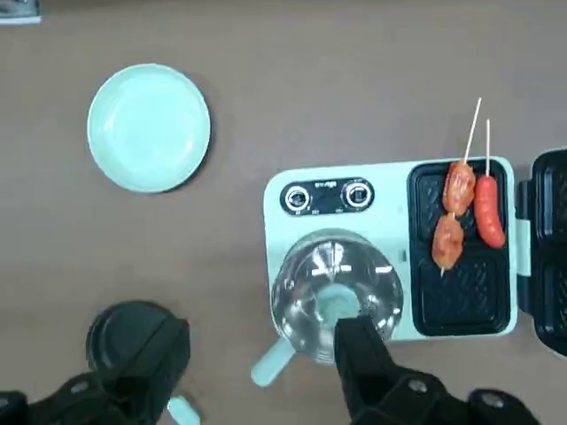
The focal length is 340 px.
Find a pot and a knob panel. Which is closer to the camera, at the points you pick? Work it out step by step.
Pot: pixel (336, 297), depth ≈ 38.6 cm
Knob panel: pixel (327, 196), depth ≈ 49.1 cm
Compare the depths: 38.6 < 49.1
Answer: pot
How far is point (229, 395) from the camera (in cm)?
57.9
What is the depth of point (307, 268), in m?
0.40
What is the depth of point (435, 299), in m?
0.49
